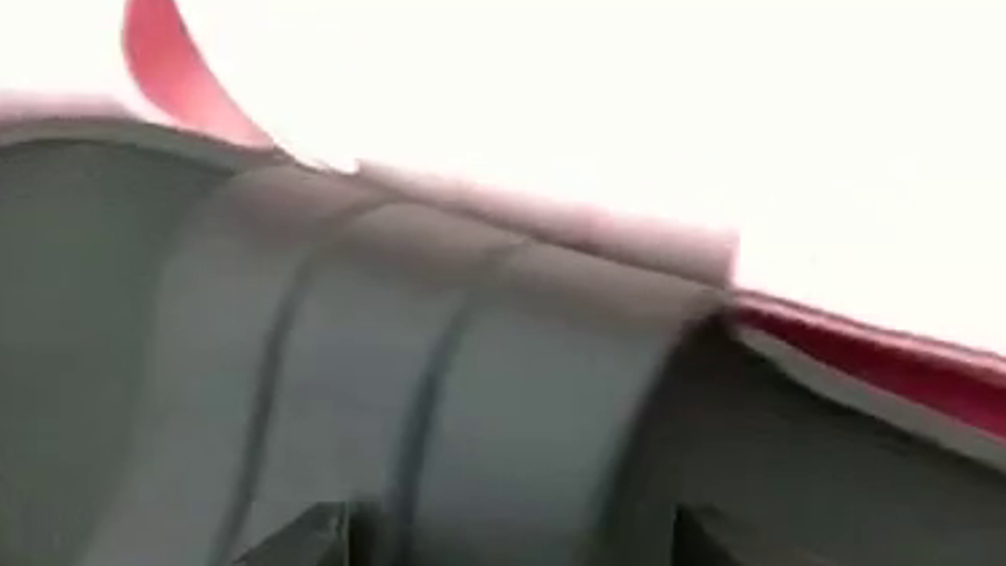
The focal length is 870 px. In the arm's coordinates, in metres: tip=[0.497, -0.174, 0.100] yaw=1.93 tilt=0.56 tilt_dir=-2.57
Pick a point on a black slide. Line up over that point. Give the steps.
Black slide: pixel (87, 360)
Where the gripper would land: (511, 534)
Error right in the image ≈ -0.069 m
Error up in the image ≈ 0.028 m
Image right, in the arm's axes = (cos(yaw), sin(yaw)) = (cos(1.93), sin(1.93)) = (-0.352, 0.936)
Image up, in the arm's axes = (-sin(yaw), cos(yaw)) = (-0.936, -0.352)
Move = error right × image right + error up × image up = -0.069 × (-0.352, 0.936) + 0.028 × (-0.936, -0.352) = (-0.002, -0.074) m
New position = tip + move = (0.497, -0.174) + (-0.002, -0.074) = (0.495, -0.248) m
Length of the move = √((-0.002)² + (-0.074)²) = 0.074 m
Lined up before moving (within 0.02 m)? 0.074 ≥ 0.02, so no
